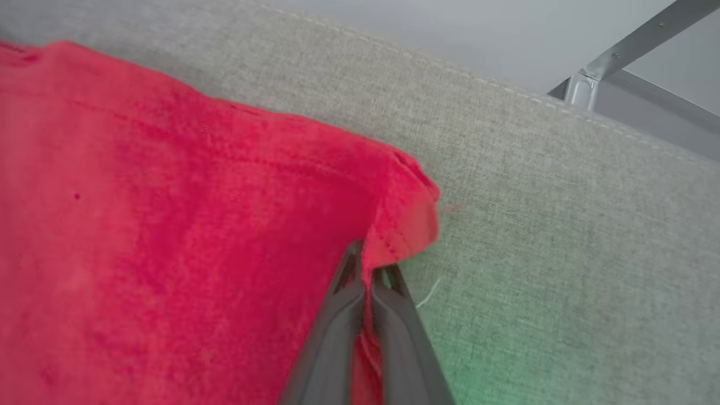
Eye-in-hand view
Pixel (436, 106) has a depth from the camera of 0.12 m.
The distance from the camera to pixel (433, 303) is 0.11 m.
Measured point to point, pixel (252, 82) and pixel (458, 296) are 0.11 m apart.
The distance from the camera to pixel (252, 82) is 0.12 m.
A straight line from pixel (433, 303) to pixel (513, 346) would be 0.03 m long.
